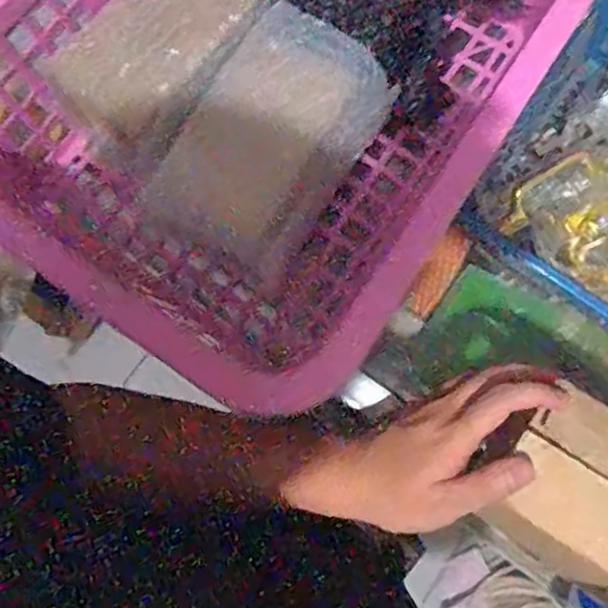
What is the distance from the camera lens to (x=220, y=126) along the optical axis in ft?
1.405

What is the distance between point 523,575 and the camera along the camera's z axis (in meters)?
1.292

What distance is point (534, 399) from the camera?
14.48 inches

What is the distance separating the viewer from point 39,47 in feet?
1.418

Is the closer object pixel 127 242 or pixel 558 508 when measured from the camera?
pixel 558 508

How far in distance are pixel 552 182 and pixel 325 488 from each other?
0.850ft

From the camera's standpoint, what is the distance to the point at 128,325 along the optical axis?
0.501 metres

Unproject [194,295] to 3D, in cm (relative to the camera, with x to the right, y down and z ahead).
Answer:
(-8.3, -0.8, 50.3)

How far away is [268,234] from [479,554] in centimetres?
108.3

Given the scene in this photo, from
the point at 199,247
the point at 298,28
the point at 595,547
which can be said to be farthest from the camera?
the point at 199,247

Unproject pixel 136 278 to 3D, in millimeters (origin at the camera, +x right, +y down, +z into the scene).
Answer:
(-121, -21, 481)

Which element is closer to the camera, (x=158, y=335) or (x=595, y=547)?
(x=595, y=547)

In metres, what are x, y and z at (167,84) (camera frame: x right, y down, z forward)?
(-0.094, -0.152, 0.442)

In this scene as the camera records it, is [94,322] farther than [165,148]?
Yes

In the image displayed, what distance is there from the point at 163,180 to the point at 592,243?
308 millimetres

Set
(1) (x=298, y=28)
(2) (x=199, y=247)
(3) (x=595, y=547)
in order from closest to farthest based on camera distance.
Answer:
(3) (x=595, y=547), (1) (x=298, y=28), (2) (x=199, y=247)

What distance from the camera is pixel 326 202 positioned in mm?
491

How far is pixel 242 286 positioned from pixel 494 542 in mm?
1053

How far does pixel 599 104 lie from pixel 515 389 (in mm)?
246

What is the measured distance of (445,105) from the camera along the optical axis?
506 mm

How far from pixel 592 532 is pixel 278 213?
0.290 meters

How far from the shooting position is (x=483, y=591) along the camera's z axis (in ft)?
4.311

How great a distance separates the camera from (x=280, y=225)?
1.616 feet
